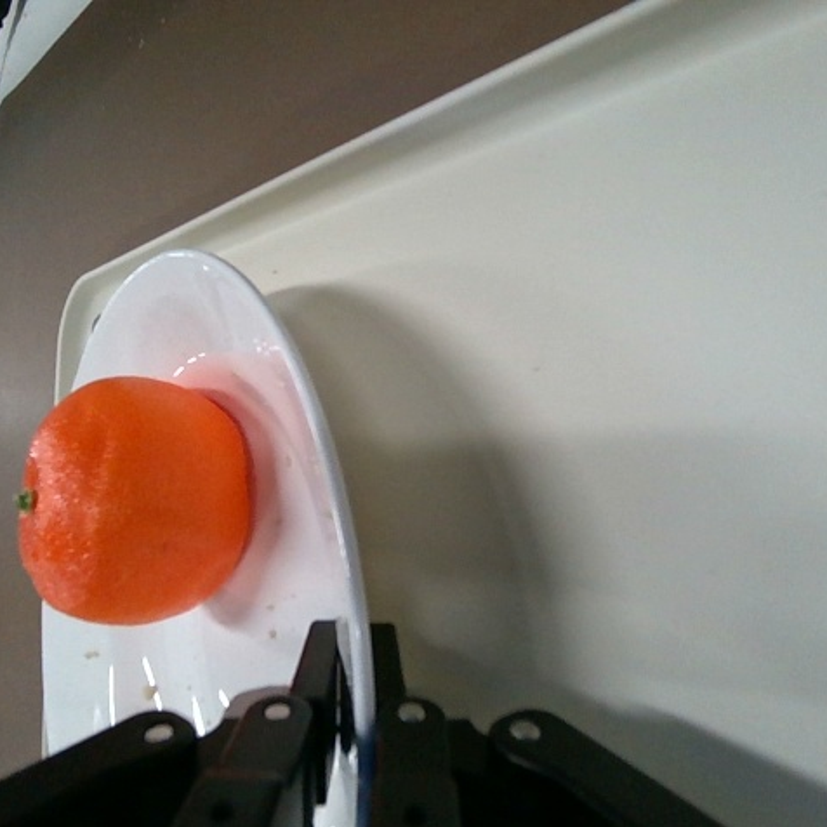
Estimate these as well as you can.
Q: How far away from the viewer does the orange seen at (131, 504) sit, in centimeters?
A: 18.2 centimeters
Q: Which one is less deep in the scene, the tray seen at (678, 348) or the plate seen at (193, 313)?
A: the tray
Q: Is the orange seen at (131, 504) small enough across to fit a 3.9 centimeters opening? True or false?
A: false
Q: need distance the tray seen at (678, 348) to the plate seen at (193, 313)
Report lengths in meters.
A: 0.145 meters
